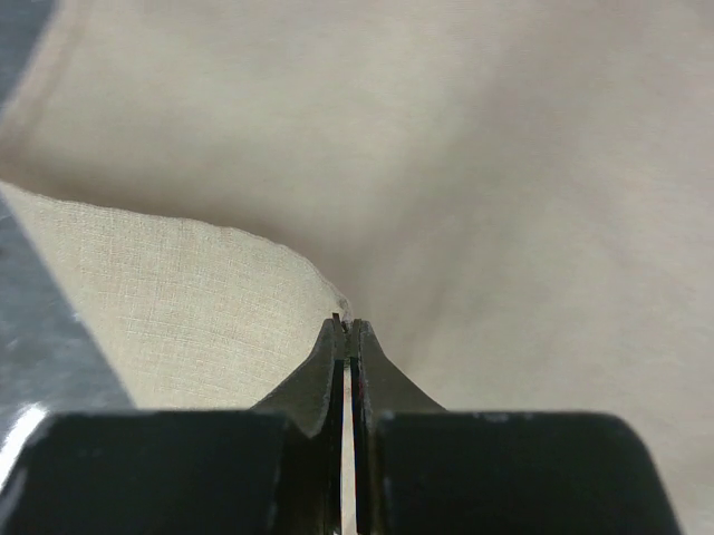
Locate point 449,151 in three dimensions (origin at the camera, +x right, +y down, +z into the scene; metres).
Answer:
(0.044, -0.055, 0.205)

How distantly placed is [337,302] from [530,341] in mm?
121

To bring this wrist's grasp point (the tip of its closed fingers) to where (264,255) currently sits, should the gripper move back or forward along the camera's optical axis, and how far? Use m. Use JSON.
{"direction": "forward", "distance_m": 0.036}

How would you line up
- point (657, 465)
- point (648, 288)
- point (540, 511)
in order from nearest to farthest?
point (540, 511) → point (648, 288) → point (657, 465)

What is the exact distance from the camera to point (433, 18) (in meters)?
0.190

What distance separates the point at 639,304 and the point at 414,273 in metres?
0.130

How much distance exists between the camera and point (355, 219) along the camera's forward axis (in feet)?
0.684

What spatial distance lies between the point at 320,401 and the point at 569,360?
207mm

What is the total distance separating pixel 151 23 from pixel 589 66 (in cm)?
19.6

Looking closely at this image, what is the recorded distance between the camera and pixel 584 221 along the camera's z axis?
22.2cm

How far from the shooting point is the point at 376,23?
7.41 inches

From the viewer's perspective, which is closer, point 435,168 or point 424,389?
point 435,168

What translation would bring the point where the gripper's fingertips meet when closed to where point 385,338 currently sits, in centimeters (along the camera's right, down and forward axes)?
(1.8, 1.5, 7.6)

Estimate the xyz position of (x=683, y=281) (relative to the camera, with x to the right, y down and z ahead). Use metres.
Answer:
(0.181, 0.007, 0.238)

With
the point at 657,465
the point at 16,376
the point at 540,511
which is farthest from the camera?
the point at 657,465

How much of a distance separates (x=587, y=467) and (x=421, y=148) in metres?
0.187

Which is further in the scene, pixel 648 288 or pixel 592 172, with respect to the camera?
pixel 648 288

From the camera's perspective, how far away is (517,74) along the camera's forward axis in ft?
0.655

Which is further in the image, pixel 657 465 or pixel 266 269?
pixel 657 465

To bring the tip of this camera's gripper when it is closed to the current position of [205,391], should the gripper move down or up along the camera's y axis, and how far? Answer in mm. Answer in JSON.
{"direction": "down", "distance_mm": 37}

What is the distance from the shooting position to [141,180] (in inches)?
7.58

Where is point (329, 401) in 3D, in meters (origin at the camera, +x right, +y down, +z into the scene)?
(-0.005, 0.025, 0.081)

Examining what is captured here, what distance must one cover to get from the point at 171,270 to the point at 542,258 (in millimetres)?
180

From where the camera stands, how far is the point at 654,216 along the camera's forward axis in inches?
8.90

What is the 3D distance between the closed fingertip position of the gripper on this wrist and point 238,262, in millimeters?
65

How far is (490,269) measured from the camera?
223 millimetres

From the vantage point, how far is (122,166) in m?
0.190
